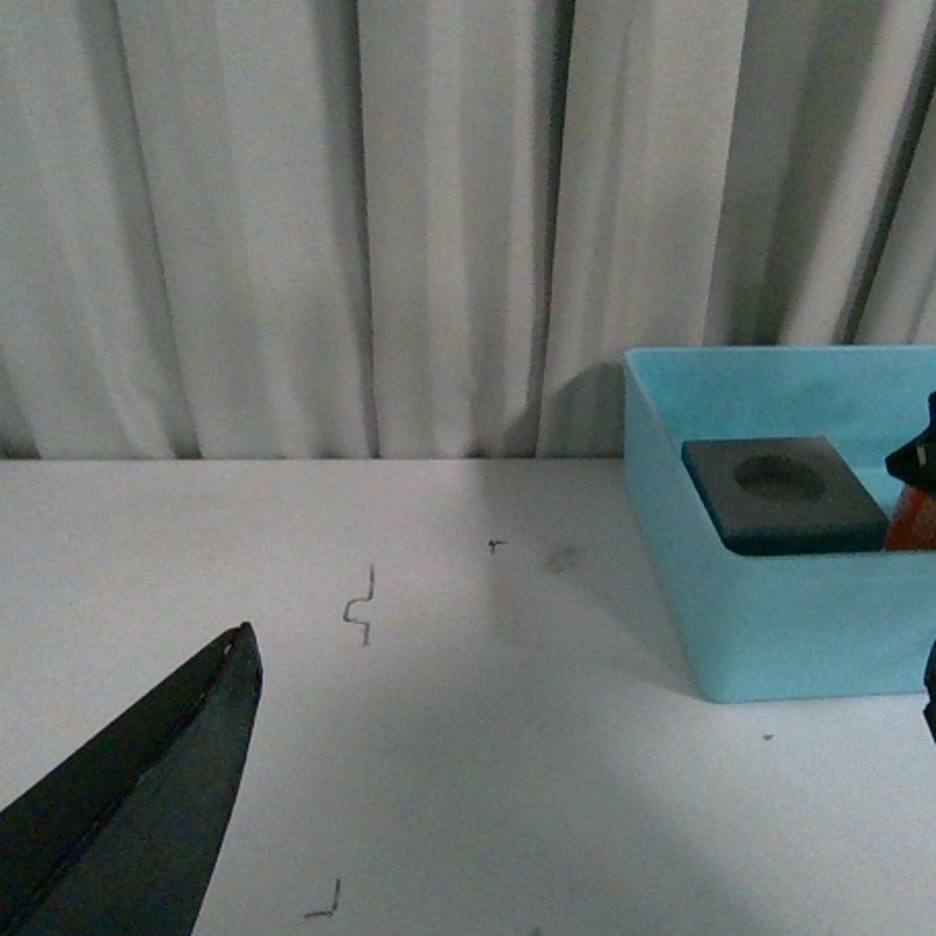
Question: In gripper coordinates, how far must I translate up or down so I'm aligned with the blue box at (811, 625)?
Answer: down 19.5 centimetres

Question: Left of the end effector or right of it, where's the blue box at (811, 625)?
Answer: right

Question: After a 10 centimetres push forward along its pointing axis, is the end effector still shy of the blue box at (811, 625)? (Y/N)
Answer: Y

